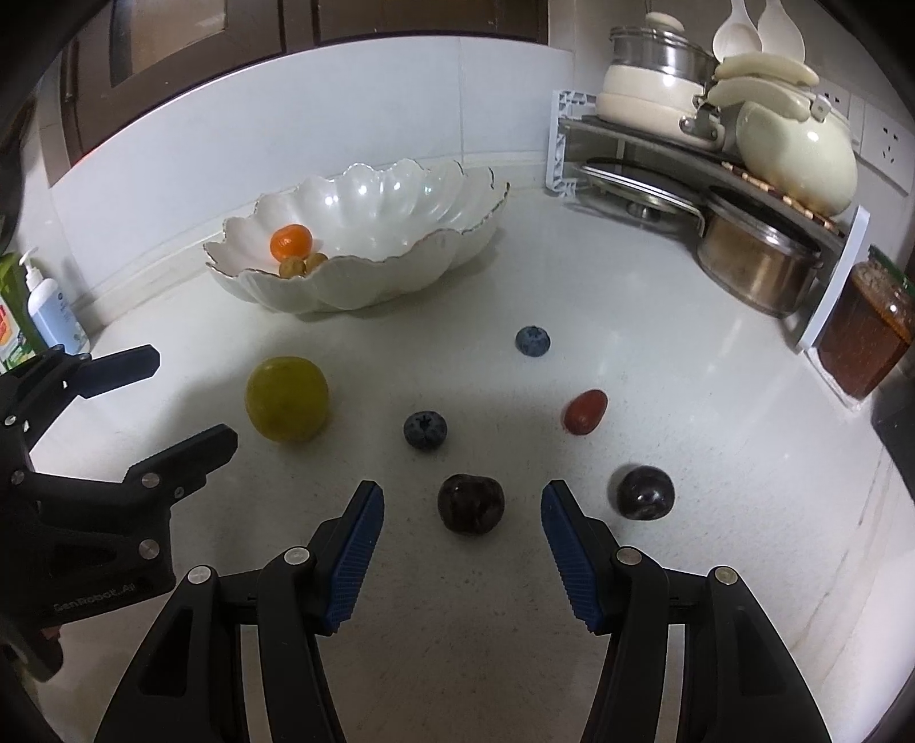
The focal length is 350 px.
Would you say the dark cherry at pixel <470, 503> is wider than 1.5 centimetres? Yes.
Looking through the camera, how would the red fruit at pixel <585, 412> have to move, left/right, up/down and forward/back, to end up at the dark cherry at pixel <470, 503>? Left: 6.2 centimetres / down: 3.6 centimetres / back: 3.9 centimetres.
